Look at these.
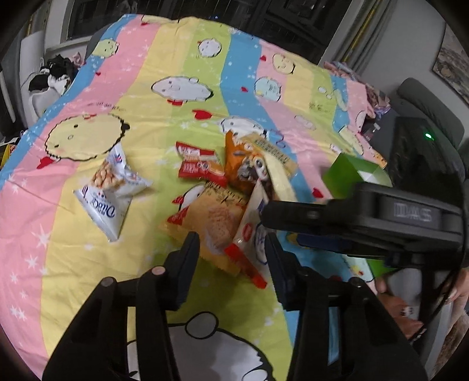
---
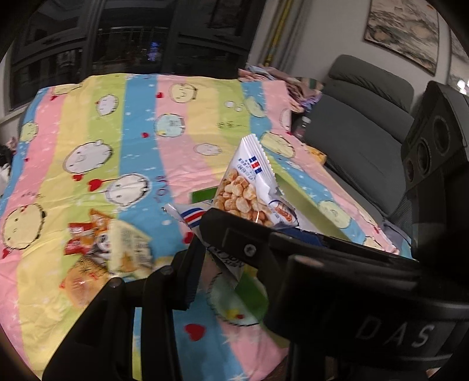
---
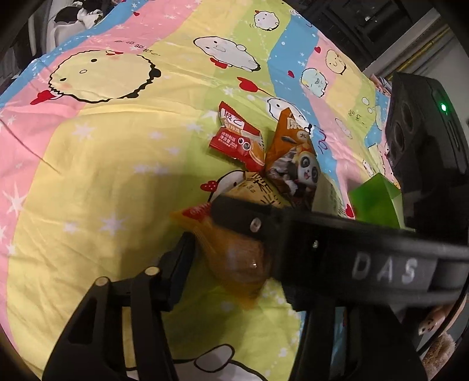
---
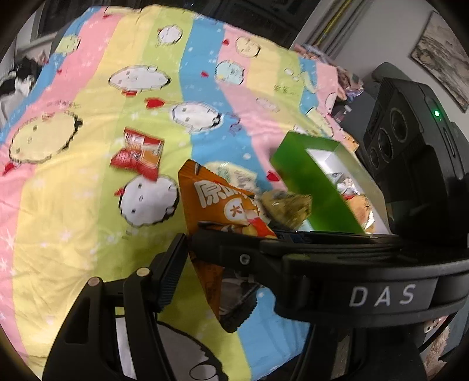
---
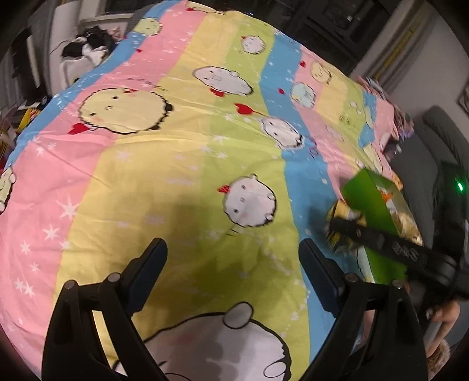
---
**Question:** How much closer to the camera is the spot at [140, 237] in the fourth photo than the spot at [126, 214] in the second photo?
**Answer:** 13.6 cm.

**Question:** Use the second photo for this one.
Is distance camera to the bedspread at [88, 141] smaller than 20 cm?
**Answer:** No.

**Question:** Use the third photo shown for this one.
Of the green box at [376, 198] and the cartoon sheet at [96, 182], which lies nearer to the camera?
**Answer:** The cartoon sheet.

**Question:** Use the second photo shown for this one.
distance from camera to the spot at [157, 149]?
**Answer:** 47.2 cm.

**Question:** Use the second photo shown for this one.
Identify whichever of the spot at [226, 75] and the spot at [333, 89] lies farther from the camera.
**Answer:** The spot at [226, 75].

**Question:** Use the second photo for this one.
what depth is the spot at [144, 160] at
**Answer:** 42.3 cm.

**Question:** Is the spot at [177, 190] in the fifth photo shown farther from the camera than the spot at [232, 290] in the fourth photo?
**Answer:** Yes.

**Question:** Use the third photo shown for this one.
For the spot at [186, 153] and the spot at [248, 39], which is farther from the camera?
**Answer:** The spot at [248, 39].

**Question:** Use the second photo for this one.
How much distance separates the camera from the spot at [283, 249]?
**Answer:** 5.3 cm.

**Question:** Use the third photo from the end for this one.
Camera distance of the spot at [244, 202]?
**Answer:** 9.0 cm.

